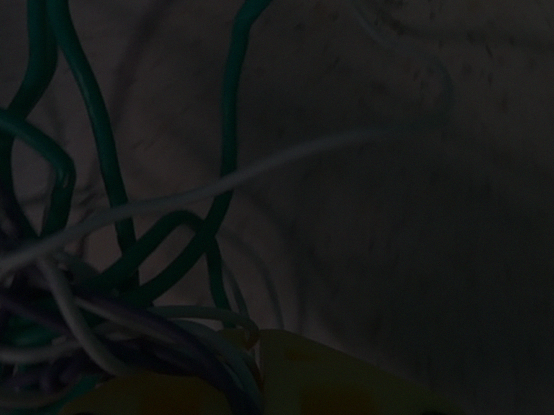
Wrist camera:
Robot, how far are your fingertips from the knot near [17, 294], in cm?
4

